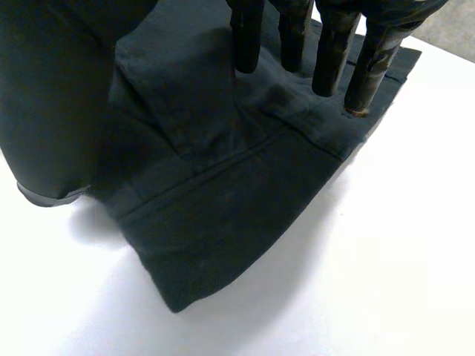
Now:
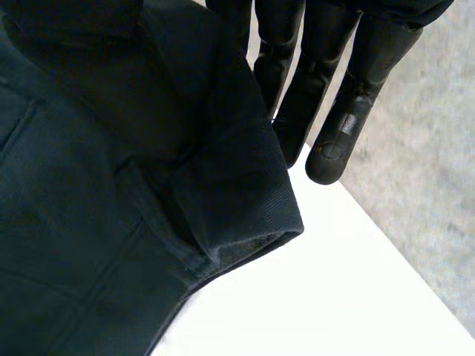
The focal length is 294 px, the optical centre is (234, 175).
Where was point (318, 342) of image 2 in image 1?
out of view
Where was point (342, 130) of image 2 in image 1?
moved
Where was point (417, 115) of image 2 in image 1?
out of view
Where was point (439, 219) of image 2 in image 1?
out of view
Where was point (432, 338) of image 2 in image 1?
out of view
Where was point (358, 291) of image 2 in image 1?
out of view
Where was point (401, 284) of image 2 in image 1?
out of view
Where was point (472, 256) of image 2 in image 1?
out of view
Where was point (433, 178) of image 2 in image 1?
out of view
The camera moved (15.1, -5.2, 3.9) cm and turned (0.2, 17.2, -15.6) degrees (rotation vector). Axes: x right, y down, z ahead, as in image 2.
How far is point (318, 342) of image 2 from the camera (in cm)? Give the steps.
Same point in image 1: out of view, so can't triangulate
Depth by eye ≈ 28.9 cm
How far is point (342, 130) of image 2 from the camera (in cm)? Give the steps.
Same point in image 1: it moved, so can't triangulate
Depth by eye ≈ 11.5 cm
